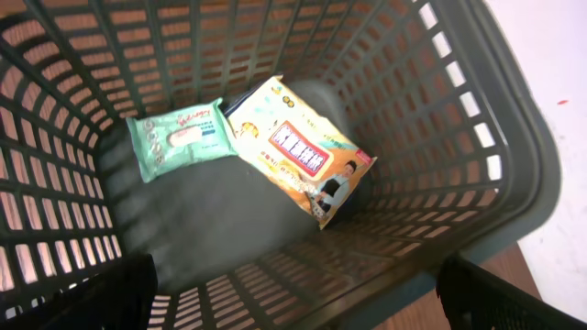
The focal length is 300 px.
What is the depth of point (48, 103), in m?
0.27
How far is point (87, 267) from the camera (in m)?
0.26
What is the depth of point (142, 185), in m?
0.38
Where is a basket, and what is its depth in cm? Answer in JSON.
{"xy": [398, 64], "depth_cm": 36.7}
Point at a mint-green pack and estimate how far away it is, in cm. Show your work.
Position in the image: (182, 137)
Endpoints: (134, 151), (226, 123)
Apparent size = sqrt((226 - 134)^2 + (151 - 123)^2) = 96 px
True size ≈ 12.0 cm
Distance = focal length * true size / apparent size = 300 * 12.0 / 96 = 37.5 cm
